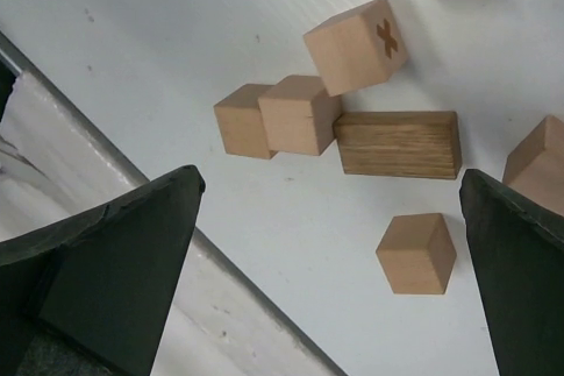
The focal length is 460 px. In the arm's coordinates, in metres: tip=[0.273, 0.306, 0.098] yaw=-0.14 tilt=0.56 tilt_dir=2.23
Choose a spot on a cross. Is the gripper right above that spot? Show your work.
Cross: pixel (357, 47)
Spot straight below the gripper: (409, 80)
Offset right in the image ≈ -0.015 m
Offset up in the image ≈ 0.024 m
Image right, in the arm's axes = (cos(yaw), sin(yaw)) = (cos(-0.14), sin(-0.14)) = (0.990, -0.140)
Image up, in the arm's axes = (-sin(yaw), cos(yaw)) = (0.140, 0.990)
Move = offset right · image right + offset up · image up = -0.015 · (0.990, -0.140) + 0.024 · (0.140, 0.990) = (-0.011, 0.026) m
New position = tip + move = (0.273, 0.306) + (-0.011, 0.026) = (0.262, 0.332) m
Length of the move = √((-0.011)² + 0.026²) = 0.028 m
Lined up (within 0.02 m)? 0.028 ≥ 0.02, so no
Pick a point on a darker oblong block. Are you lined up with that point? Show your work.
Darker oblong block: pixel (398, 144)
Spot straight below the gripper: (409, 80)
Offset right in the image ≈ 0.000 m
Offset up in the image ≈ -0.028 m
Image right, in the arm's axes = (cos(yaw), sin(yaw)) = (cos(-0.14), sin(-0.14)) = (0.990, -0.140)
Image up, in the arm's axes = (-sin(yaw), cos(yaw)) = (0.140, 0.990)
Move = offset right · image right + offset up · image up = 0.000 · (0.990, -0.140) + (-0.028) · (0.140, 0.990) = (-0.004, -0.028) m
New position = tip + move = (0.273, 0.306) + (-0.004, -0.028) = (0.269, 0.278) m
Length of the move = √((-0.004)² + (-0.028)²) = 0.028 m
Lined up (within 0.02 m)? 0.028 ≥ 0.02, so no
